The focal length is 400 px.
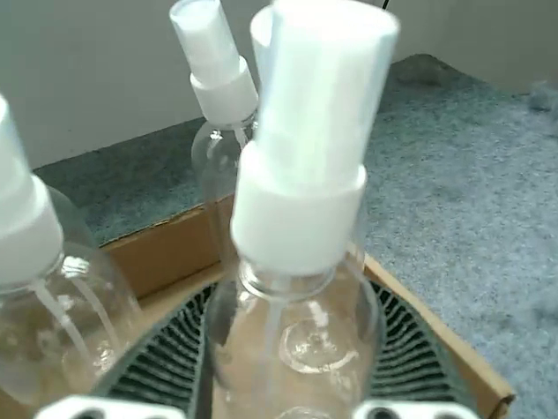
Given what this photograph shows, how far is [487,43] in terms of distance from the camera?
515 millimetres

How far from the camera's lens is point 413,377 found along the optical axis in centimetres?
8.3

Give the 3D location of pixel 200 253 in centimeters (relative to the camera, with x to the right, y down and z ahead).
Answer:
(-4.5, 2.5, 22.7)

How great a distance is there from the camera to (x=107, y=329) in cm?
11.4

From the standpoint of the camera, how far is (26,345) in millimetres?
101

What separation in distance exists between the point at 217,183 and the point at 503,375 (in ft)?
0.49

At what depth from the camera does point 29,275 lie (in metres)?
0.10

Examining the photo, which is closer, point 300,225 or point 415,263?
point 300,225

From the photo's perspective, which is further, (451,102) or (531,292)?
(451,102)

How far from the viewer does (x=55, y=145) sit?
0.35 m

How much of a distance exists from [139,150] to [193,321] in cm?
28.2

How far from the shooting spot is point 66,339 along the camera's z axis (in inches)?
4.14

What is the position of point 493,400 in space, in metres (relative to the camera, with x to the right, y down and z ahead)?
(0.069, 0.062, 0.127)

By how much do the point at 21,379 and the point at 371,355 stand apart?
0.299 feet

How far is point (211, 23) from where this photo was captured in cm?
13.3

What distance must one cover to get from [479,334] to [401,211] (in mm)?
95

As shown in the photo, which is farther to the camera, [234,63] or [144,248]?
[144,248]

